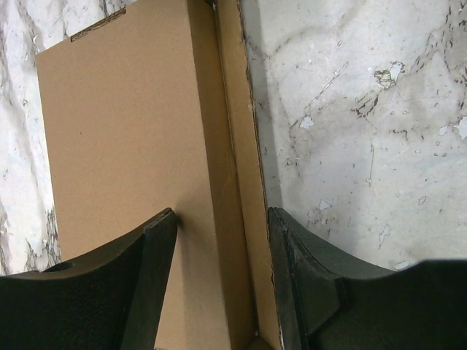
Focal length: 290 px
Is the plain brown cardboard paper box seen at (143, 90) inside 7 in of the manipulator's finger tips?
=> yes
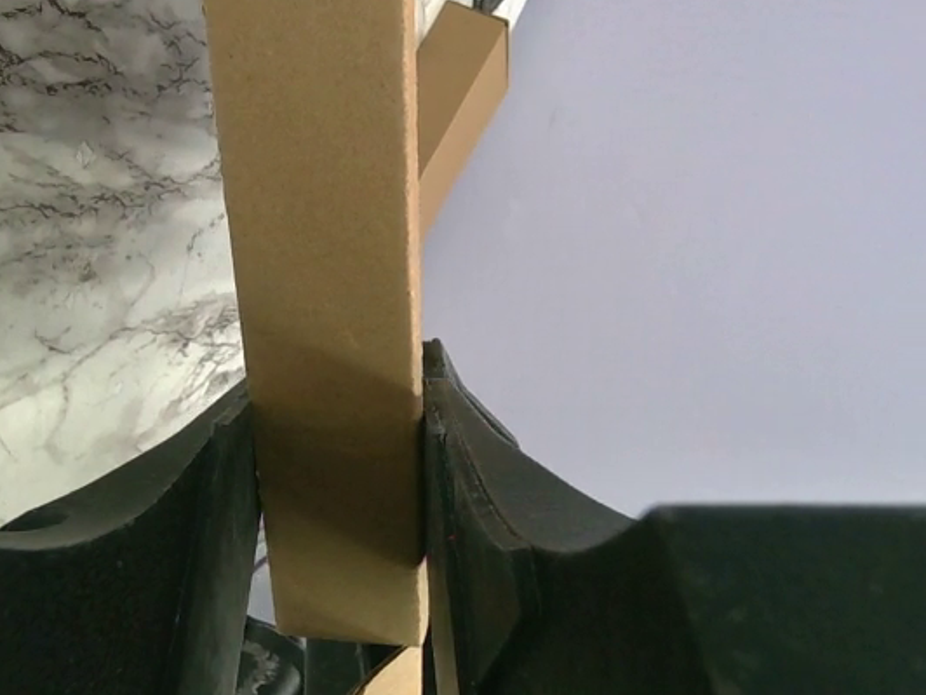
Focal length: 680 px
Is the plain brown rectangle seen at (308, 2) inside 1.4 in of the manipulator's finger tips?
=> no
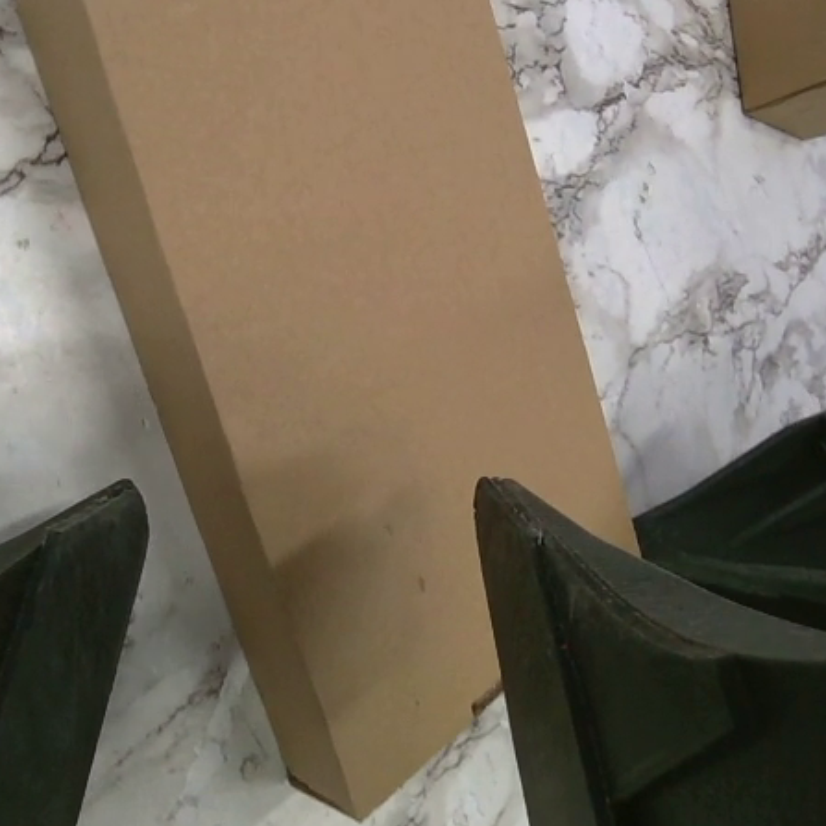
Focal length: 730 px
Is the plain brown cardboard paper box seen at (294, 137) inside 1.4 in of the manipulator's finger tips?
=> no
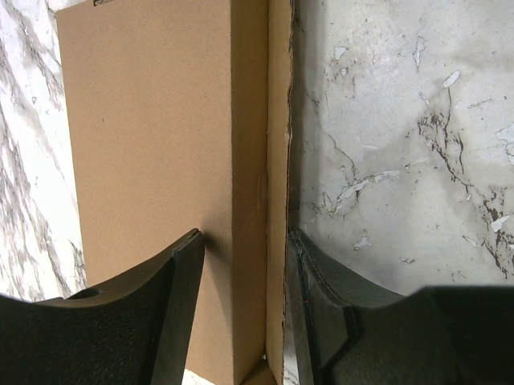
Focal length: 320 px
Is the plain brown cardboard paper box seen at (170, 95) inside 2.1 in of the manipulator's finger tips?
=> no
